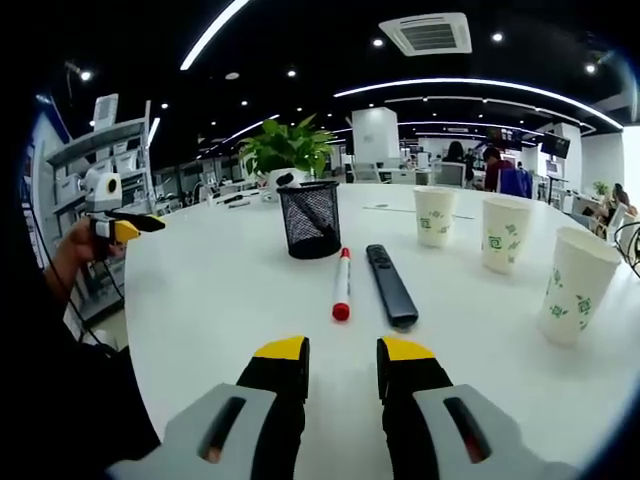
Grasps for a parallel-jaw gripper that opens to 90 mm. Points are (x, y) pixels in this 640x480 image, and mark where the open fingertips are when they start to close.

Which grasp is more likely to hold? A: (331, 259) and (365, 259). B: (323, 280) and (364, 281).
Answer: B

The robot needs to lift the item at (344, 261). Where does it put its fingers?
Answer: [[327, 280], [359, 279]]

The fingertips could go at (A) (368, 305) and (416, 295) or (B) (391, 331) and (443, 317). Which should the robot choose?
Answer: A

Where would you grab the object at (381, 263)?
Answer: [[364, 281], [405, 277]]

